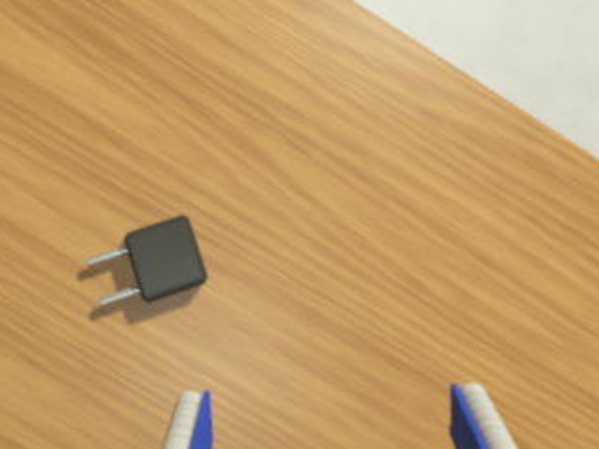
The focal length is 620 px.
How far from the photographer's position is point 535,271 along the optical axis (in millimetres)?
321

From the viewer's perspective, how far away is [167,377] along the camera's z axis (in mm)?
293

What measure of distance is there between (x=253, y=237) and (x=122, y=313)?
0.071 m

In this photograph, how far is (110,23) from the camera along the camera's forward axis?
292 millimetres

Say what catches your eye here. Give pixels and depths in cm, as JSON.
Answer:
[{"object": "plug", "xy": [158, 260], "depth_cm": 27.6}]

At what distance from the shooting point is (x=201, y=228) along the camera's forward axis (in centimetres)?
29.6

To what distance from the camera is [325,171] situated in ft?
1.004

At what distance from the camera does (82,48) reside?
11.41 inches

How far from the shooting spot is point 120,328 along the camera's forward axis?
0.951 ft

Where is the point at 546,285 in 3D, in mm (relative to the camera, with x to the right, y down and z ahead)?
(126, 30, 322)

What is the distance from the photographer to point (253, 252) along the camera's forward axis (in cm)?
30.0

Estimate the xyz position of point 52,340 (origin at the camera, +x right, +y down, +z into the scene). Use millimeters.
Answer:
(-114, 53, 285)
